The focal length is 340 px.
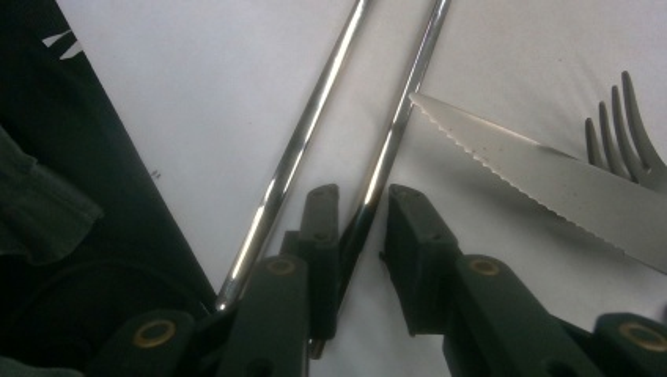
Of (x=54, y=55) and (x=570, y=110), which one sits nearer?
(x=570, y=110)

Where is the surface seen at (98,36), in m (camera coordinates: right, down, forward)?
(-0.082, -0.053, 0.118)

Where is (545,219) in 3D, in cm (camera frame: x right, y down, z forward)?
(6.9, 1.0, 11.0)

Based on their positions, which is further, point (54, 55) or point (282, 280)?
point (54, 55)

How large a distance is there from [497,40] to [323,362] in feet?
0.40

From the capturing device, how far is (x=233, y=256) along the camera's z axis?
0.370ft

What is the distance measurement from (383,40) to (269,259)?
0.273ft

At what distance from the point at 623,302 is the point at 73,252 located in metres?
0.24

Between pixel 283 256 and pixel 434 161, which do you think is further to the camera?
pixel 434 161

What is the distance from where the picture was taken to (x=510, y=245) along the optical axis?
11.0 centimetres

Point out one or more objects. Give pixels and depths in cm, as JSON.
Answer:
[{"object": "fork", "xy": [622, 134], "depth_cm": 10.9}, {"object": "serrated knife", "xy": [534, 172], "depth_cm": 9.1}]

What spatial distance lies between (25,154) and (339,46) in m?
0.17

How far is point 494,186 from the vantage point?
0.364 ft

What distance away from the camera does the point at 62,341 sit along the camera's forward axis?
0.566ft

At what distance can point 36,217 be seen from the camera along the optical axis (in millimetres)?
177

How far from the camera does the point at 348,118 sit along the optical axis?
113 mm

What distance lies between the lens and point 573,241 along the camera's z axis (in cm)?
10.9

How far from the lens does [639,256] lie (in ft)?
0.30
